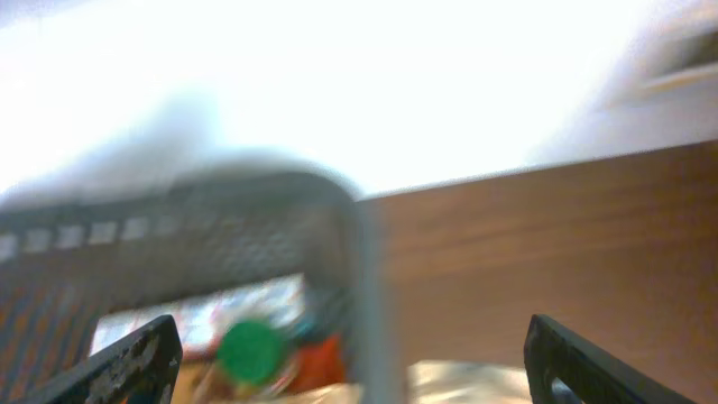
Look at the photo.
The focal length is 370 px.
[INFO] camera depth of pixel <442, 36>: 35.8 cm.
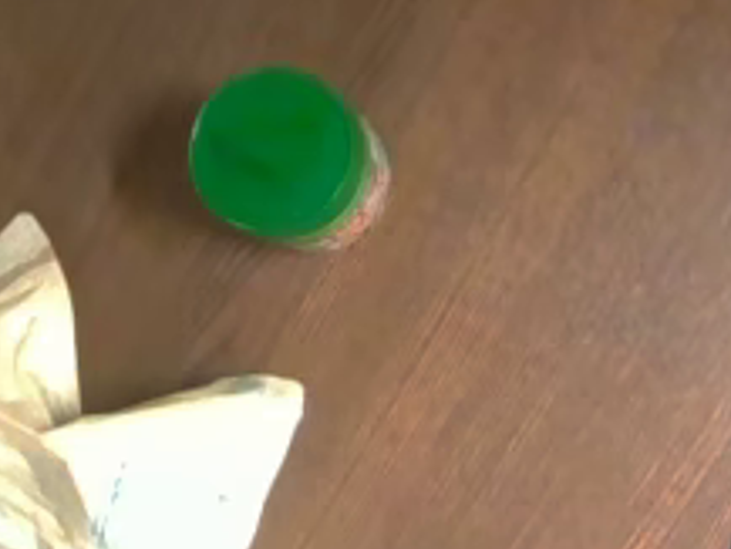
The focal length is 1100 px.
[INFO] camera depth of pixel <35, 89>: 53.4 cm.
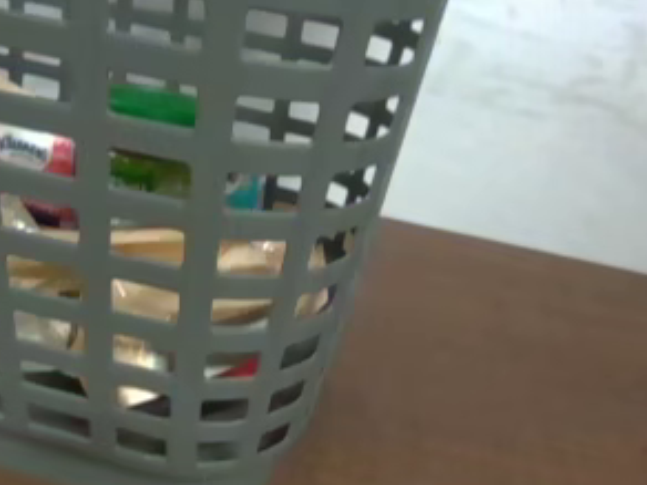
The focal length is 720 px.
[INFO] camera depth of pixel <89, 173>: 20.8 cm.
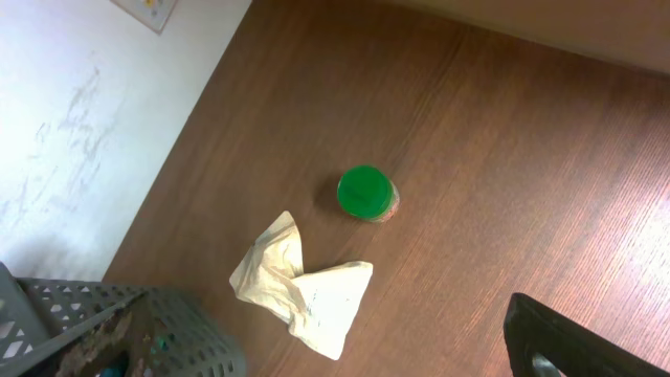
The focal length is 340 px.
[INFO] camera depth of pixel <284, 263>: 48.8 cm.
